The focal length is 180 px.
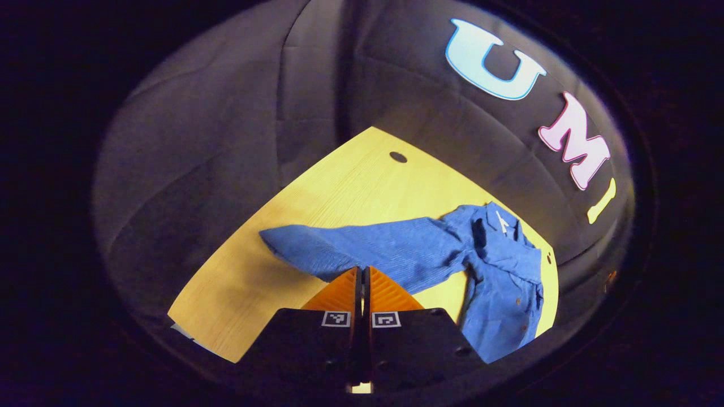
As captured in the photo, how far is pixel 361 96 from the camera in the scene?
19.49 inches

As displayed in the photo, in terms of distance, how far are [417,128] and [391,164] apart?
19.6cm

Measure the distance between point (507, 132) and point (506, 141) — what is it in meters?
0.033

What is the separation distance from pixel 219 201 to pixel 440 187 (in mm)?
732

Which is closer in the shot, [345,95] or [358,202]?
[358,202]

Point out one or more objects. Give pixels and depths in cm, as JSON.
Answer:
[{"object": "outstretched sleeve", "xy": [362, 248], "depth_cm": 27.2}]

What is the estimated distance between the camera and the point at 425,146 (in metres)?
0.556

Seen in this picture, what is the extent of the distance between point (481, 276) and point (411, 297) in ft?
0.937

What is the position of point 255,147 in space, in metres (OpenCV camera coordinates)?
(-0.378, -0.242, 0.526)

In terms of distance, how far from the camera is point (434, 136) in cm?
51.1

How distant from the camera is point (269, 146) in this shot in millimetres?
580

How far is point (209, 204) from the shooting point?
0.459 metres

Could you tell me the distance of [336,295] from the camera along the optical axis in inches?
3.85

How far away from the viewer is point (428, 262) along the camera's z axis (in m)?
0.285

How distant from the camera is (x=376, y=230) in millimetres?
304

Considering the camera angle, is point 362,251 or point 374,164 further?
point 374,164

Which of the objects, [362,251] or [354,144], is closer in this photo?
[362,251]

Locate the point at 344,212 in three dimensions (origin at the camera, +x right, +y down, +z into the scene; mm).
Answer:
(-31, 10, 322)
